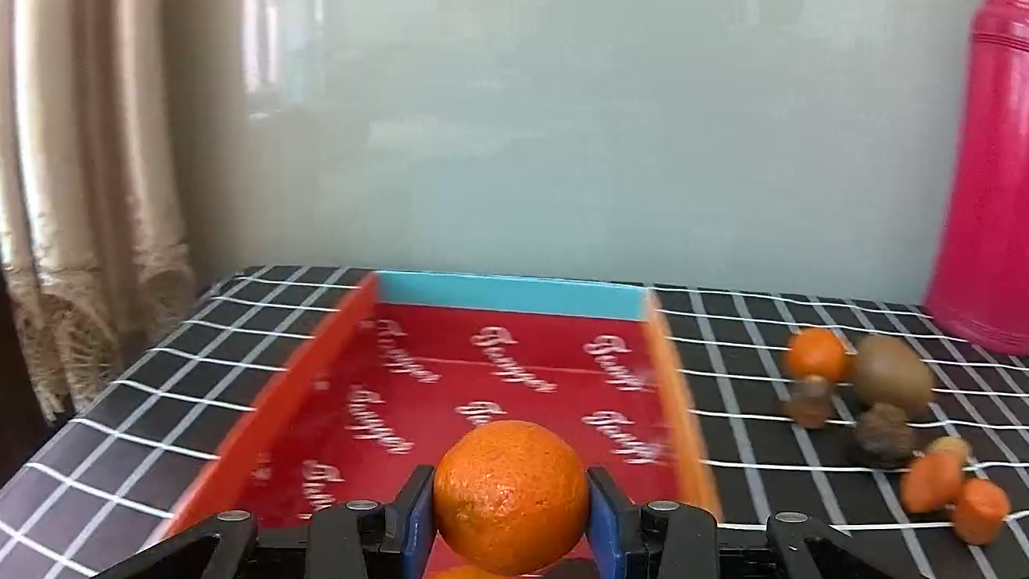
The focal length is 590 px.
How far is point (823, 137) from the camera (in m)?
0.462
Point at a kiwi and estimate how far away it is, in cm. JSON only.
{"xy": [887, 373], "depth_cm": 30.2}
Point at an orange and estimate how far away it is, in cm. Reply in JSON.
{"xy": [510, 485], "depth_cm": 12.1}
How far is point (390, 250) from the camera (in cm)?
56.6
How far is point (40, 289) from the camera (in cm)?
44.0
